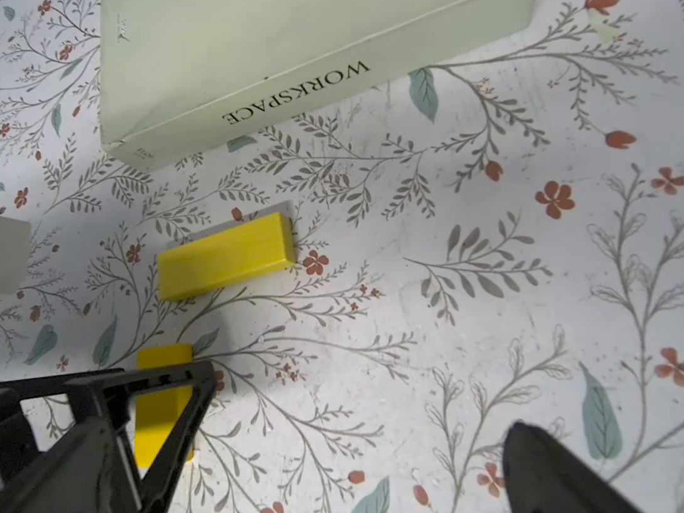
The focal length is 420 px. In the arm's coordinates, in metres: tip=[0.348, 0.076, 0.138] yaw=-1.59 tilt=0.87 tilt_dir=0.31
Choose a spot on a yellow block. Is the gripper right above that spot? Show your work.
Yellow block: at (249, 251)
Spot straight below the gripper: (407, 408)
Error right in the picture ≈ -0.085 m
Error up in the picture ≈ 0.078 m
Picture right, in the arm's axes = (cos(yaw), sin(yaw)) = (cos(-1.59), sin(-1.59)) = (-0.019, -1.000)
Picture up, in the arm's axes = (-sin(yaw), cos(yaw)) = (1.000, -0.019)
Move = error right × picture right + error up × picture up = -0.085 × (-0.019, -1.000) + 0.078 × (1.000, -0.019) = (0.080, 0.084) m
New position = tip + move = (0.348, 0.076) + (0.080, 0.084) = (0.428, 0.160) m
Distance to move = √(0.080² + 0.084²) = 0.116 m
Lined up (within 0.02 m)? 0.116 ≥ 0.02, so no
